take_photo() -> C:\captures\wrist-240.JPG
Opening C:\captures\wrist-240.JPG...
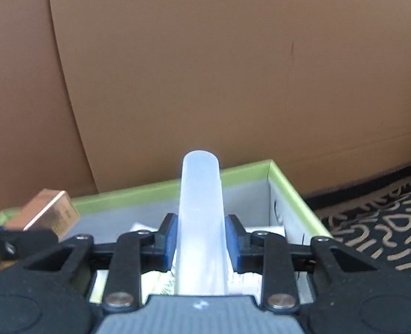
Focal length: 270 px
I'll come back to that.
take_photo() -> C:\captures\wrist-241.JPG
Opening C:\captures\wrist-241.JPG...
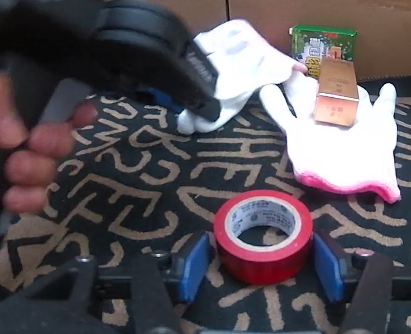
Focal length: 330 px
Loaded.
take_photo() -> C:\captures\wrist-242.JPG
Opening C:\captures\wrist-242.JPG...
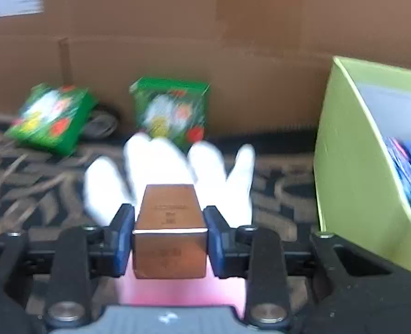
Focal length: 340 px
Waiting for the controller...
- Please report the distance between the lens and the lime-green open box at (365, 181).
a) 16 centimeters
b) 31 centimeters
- a) 16 centimeters
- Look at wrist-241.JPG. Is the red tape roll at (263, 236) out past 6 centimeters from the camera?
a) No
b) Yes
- b) Yes
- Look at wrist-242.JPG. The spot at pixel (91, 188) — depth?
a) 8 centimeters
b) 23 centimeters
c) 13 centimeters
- b) 23 centimeters
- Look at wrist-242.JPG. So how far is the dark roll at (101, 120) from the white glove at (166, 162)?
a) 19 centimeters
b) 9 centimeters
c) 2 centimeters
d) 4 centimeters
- b) 9 centimeters
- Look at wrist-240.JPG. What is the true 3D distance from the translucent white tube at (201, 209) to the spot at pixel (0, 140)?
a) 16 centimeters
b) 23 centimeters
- b) 23 centimeters
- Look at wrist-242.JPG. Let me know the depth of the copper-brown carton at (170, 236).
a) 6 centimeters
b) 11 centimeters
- b) 11 centimeters
